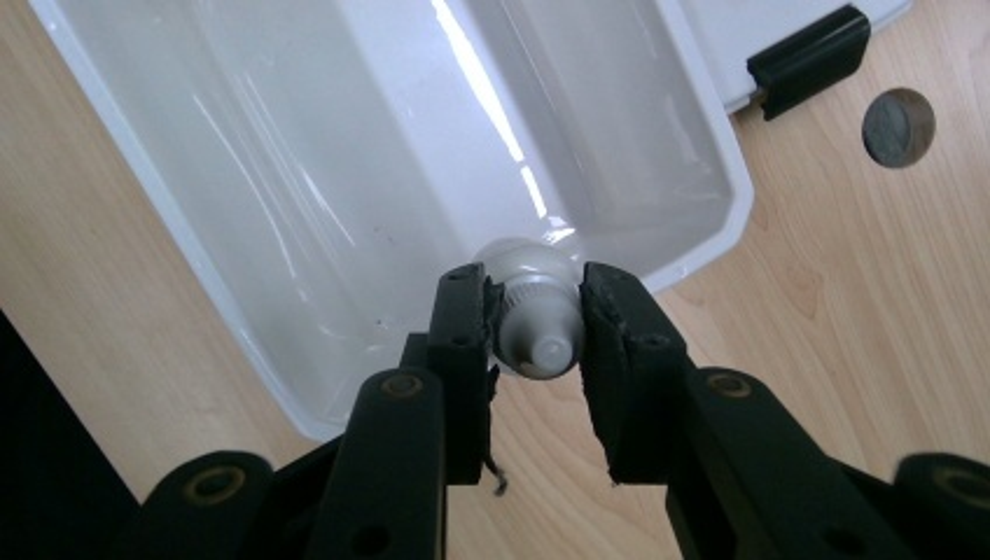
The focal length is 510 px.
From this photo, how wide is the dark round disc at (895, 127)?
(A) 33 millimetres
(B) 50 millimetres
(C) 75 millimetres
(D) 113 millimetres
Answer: B
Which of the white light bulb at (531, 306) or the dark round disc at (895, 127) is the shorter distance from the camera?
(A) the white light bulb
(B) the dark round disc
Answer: A
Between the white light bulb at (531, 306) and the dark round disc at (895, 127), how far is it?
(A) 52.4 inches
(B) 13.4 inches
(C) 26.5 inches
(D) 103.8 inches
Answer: B
